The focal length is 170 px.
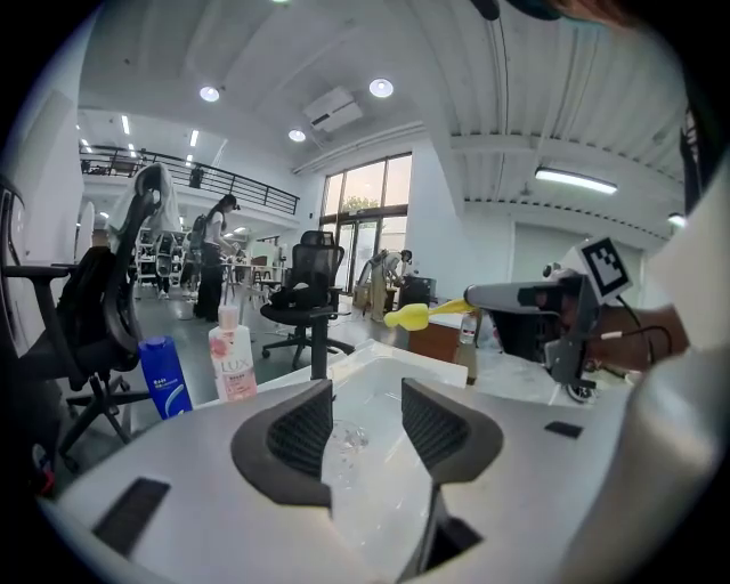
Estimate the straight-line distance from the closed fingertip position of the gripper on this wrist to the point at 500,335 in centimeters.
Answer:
17.4

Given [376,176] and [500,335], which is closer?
[500,335]

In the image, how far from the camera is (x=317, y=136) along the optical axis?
3.99m

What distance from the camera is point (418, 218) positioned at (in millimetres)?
3665

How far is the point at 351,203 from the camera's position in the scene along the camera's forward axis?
4921mm

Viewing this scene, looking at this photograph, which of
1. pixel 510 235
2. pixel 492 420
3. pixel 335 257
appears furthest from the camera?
pixel 510 235

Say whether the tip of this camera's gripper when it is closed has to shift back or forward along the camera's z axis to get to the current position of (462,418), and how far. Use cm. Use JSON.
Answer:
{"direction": "back", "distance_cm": 5.2}

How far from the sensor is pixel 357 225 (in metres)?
4.84

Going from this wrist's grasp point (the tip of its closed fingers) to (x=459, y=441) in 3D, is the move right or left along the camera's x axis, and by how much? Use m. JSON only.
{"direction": "right", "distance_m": 0.032}

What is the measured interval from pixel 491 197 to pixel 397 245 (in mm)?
2389

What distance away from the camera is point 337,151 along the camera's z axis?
418.4 centimetres

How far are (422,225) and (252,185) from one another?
5351 millimetres

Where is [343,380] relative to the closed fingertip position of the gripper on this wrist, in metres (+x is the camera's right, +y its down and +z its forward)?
(-0.072, 0.187, 0.324)

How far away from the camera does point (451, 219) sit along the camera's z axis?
130.56 inches

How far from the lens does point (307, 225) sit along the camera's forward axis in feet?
18.50

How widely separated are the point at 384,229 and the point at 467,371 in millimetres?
4388

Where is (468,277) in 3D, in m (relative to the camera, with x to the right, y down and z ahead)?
(2.054, -0.298, 3.196)

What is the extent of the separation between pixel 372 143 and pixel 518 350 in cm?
537.3

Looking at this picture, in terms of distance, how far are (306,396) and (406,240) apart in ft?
13.35

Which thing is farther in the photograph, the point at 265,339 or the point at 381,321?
the point at 381,321

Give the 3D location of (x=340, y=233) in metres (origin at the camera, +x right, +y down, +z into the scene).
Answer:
(-0.842, -1.855, 5.173)

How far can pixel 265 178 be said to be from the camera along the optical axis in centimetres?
460.1

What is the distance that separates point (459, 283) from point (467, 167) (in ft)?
7.08

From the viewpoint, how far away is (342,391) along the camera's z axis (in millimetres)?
418

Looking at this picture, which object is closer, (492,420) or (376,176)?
(492,420)

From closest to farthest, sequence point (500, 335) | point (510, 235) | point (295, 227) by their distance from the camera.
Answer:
1. point (500, 335)
2. point (510, 235)
3. point (295, 227)

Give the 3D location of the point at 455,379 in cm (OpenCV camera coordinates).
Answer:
(27.4, 27.0, 46.4)
